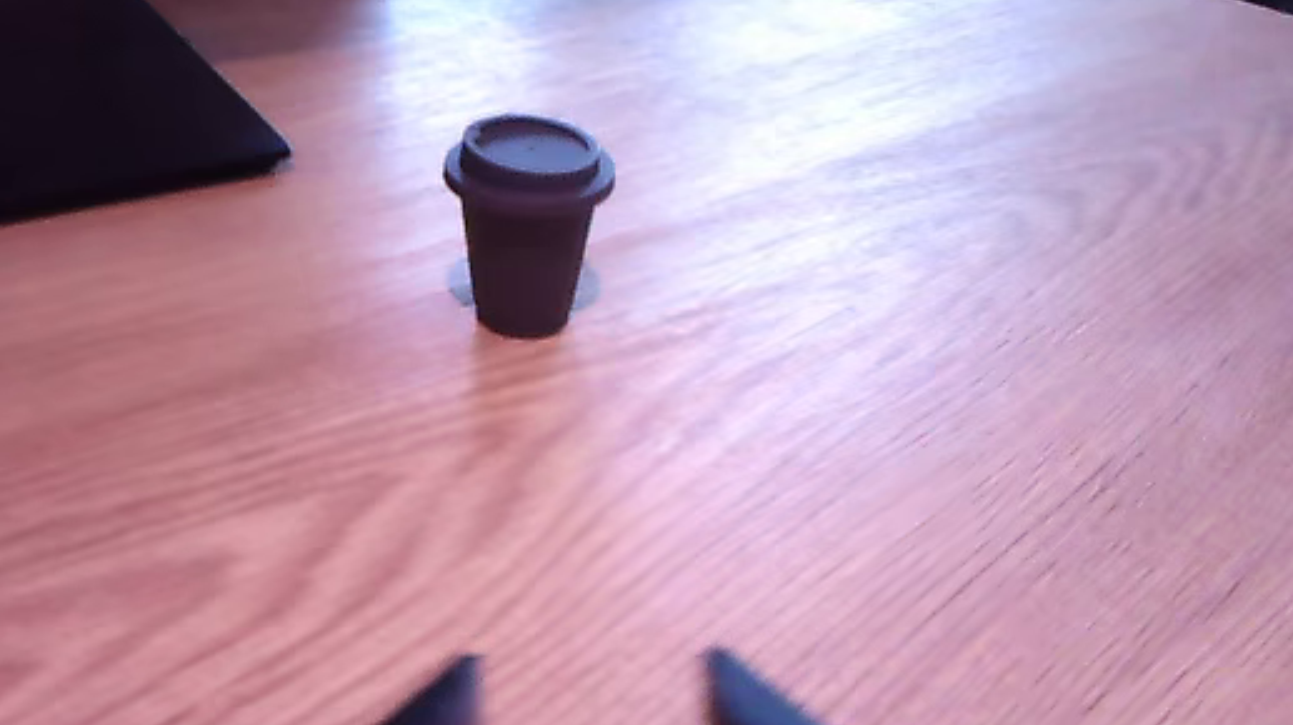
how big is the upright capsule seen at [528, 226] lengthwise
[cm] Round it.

5 cm

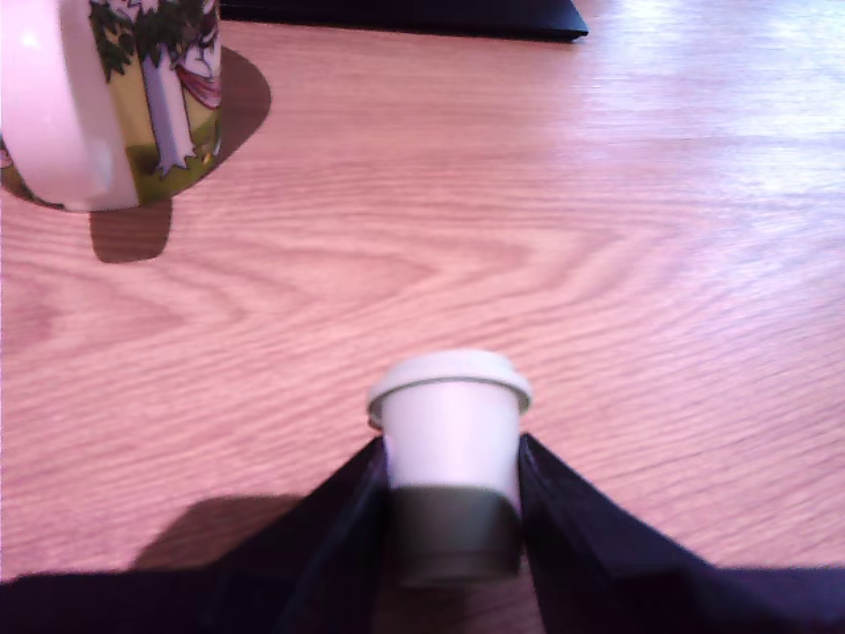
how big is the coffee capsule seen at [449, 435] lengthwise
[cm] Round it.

4 cm

